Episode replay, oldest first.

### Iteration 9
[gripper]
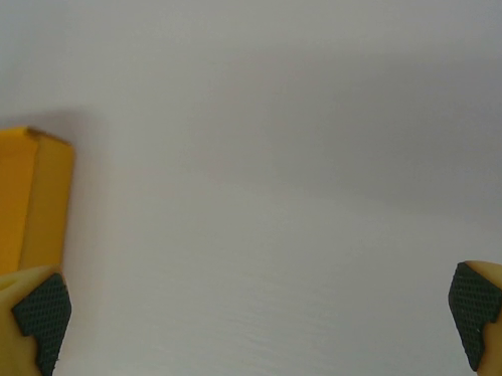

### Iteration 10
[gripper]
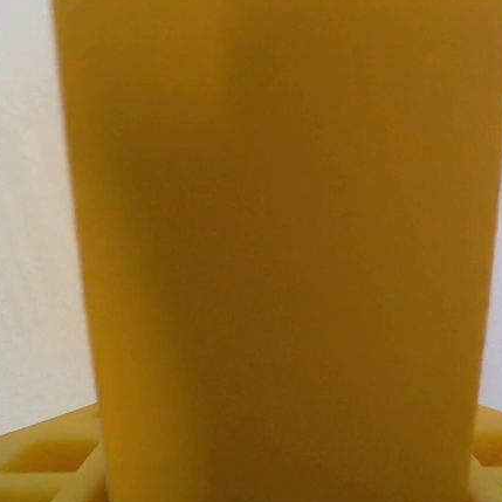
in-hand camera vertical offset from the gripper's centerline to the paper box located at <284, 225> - Up 5 centimeters.
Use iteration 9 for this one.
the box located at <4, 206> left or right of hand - Left.
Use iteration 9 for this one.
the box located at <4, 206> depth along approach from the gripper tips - 17 centimeters.
